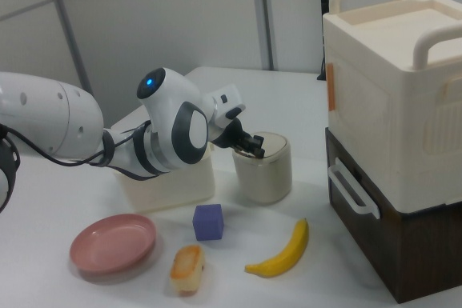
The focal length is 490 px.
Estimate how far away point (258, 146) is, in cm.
102.9
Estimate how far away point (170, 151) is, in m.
0.84
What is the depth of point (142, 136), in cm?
87.3
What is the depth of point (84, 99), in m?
0.67
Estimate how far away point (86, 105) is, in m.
0.67
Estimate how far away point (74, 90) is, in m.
0.67
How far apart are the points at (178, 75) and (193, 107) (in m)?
0.07
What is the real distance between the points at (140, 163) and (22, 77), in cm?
29.7
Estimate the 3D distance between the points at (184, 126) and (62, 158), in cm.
22.6
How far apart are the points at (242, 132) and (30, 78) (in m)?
0.47
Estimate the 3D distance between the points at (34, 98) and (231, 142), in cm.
46.0
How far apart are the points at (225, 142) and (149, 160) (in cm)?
18.9
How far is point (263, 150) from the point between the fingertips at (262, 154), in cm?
2.2
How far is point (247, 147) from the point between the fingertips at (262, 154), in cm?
7.0
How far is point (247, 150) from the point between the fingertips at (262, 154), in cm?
7.4
